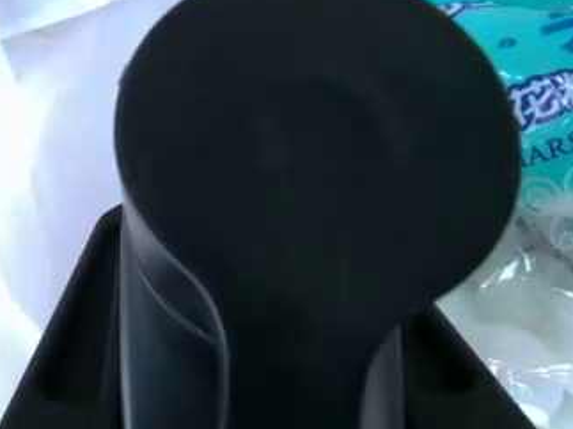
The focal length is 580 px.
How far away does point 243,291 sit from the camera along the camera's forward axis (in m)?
0.053

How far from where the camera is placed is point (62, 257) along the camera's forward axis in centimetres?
15.7

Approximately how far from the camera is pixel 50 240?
0.509ft

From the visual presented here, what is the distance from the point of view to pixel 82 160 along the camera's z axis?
0.167m

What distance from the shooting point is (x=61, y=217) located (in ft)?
0.523

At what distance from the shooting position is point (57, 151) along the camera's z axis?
0.164 meters
